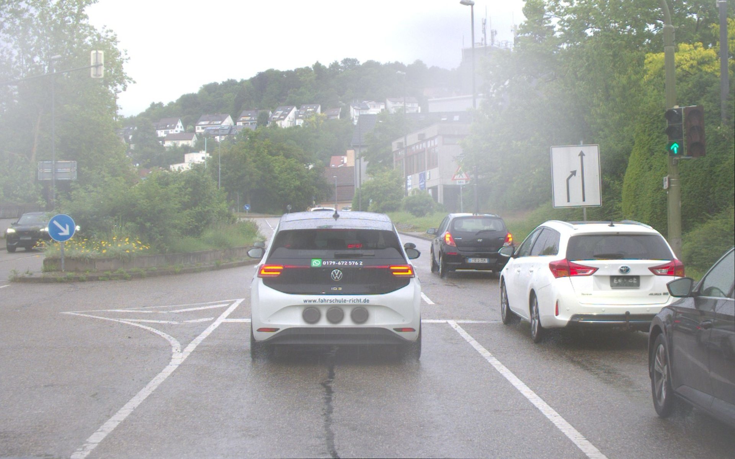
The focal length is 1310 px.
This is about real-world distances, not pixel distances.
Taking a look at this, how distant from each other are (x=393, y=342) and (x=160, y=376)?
225 cm

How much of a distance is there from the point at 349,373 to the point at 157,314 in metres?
7.25

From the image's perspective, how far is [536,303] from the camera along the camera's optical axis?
16.2 meters

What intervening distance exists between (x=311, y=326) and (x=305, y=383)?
0.58 m

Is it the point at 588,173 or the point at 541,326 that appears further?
the point at 588,173

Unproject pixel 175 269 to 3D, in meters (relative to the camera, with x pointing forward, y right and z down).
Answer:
(29.67, -4.29, 1.00)

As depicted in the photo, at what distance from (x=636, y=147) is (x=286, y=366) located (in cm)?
2358

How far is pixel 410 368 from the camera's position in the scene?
42.3ft

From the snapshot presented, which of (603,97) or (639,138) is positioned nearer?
(639,138)

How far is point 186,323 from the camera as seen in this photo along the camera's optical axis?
59.1 ft

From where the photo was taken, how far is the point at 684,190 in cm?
2213

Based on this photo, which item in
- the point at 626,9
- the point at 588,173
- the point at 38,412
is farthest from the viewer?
the point at 626,9

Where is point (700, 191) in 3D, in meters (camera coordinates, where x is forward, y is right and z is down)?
(25.28, 6.46, -0.64)

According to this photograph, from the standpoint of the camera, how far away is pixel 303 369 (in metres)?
12.9

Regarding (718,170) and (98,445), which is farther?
(718,170)

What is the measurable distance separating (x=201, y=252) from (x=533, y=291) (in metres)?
16.7

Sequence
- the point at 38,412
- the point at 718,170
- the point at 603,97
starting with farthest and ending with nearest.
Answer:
the point at 603,97 → the point at 718,170 → the point at 38,412

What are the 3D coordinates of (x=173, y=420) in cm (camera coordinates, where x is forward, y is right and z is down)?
(968, -141, 144)

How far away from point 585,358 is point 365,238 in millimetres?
3137

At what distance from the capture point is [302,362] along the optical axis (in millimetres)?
12776

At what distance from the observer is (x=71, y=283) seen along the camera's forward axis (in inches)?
1047

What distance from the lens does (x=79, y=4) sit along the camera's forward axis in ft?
259

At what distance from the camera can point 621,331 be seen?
14324 millimetres
